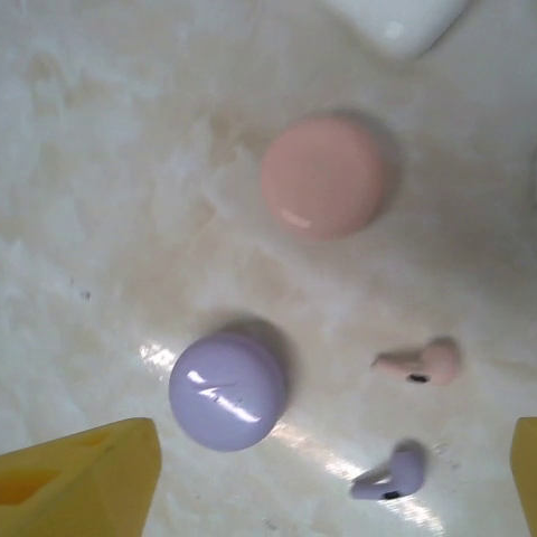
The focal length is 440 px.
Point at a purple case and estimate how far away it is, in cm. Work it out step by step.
Position in the image: (227, 389)
Endpoints: (180, 357), (274, 426)
Size in pixels = sqrt((274 - 180)^2 + (426 - 357)^2) = 117 px
Real size ≈ 4.8 cm
Distance from the camera = focal length * real size / size in pixels = 440 * 4.8 / 117 = 18.1 cm
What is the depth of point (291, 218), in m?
0.171
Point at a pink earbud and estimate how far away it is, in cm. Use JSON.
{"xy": [423, 360], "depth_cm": 17.7}
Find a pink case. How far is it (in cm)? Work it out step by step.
Position in the image: (320, 175)
Endpoints: (261, 187), (384, 167)
Size in pixels = sqrt((384 - 261)^2 + (187 - 167)^2) = 125 px
Real size ≈ 4.8 cm
Distance from the camera = focal length * real size / size in pixels = 440 * 4.8 / 125 = 16.9 cm
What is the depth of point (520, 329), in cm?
17.6
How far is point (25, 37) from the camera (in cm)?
20.9
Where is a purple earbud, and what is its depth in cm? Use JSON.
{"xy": [392, 476], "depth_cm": 17.9}
